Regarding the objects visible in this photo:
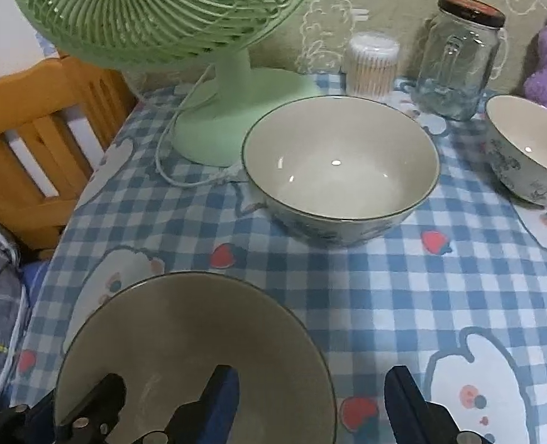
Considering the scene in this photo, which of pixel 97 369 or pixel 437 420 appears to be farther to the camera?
pixel 97 369

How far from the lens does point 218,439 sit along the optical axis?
8.0 centimetres

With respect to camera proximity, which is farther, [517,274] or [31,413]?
[517,274]

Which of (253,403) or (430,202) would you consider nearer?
(253,403)

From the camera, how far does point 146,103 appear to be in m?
0.420

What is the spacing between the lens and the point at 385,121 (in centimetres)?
24.0

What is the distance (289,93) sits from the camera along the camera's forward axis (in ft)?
1.147

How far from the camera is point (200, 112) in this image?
34.5 cm

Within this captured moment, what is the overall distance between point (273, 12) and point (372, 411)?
0.257m

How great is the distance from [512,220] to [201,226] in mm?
266

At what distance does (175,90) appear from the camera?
16.86 inches

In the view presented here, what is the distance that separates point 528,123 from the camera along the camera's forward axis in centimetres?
26.3

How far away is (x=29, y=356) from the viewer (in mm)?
213

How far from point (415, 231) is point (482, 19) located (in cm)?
22.7

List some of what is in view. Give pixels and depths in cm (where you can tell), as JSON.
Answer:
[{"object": "cotton swab tub", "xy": [371, 64], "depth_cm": 32.6}, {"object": "small patterned bowl", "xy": [543, 156], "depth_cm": 26.0}, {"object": "glass jar", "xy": [460, 55]}]

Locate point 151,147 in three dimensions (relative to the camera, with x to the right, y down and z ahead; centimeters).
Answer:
(-13.2, -8.4, 35.0)

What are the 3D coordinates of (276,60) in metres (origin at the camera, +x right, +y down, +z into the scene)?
(-0.002, -0.211, 0.413)

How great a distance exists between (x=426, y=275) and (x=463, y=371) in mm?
74
